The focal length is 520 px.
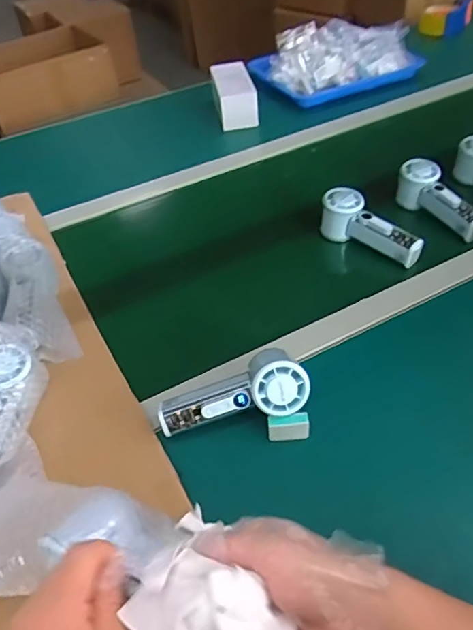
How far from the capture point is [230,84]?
1002mm

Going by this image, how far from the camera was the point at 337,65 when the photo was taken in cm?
107.6

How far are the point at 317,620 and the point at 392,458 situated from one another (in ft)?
2.08

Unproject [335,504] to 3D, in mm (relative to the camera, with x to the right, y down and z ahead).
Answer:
(181, 345, 949)

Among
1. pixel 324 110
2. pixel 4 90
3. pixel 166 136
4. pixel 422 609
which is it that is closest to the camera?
pixel 422 609

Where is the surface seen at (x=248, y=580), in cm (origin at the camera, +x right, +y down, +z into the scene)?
(0.7, 15.8, 30.9)

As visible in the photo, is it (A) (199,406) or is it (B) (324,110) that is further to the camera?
(B) (324,110)

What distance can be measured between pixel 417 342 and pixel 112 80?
1.67m

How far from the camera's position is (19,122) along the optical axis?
75.37 inches

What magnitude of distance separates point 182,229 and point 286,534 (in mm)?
574

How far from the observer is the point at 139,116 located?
1246 mm

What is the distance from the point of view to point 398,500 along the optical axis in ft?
2.98

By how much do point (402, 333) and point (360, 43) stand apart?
2.133ft

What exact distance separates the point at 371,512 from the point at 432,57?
110.0cm

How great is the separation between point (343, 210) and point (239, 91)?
1.374ft

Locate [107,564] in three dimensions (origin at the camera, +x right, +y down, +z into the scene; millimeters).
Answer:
(-79, 153, 317)

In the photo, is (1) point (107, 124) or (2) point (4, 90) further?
(2) point (4, 90)

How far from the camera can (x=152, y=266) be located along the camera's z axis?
0.86m

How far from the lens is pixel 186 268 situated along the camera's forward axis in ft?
2.75

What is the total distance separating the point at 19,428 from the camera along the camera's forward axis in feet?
1.68

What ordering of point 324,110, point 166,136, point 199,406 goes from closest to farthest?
1. point 199,406
2. point 324,110
3. point 166,136

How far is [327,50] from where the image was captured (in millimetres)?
1078

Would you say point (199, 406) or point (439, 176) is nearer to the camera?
point (199, 406)
